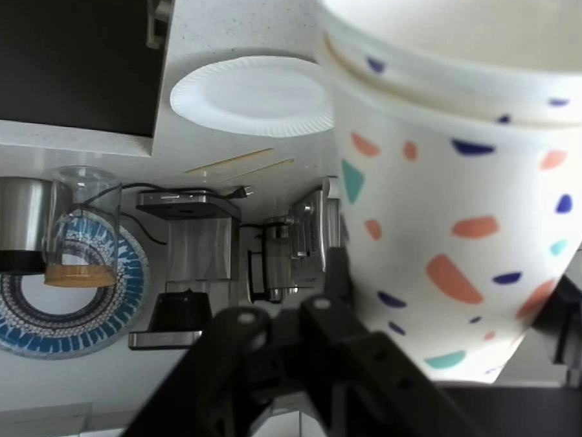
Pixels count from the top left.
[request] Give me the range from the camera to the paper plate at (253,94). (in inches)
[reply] 23.7
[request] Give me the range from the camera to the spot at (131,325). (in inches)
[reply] 53.1
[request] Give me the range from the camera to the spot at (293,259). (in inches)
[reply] 50.2
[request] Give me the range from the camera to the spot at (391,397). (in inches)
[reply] 3.1
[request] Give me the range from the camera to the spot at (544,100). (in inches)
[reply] 3.0
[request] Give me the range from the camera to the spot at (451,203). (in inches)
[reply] 3.8
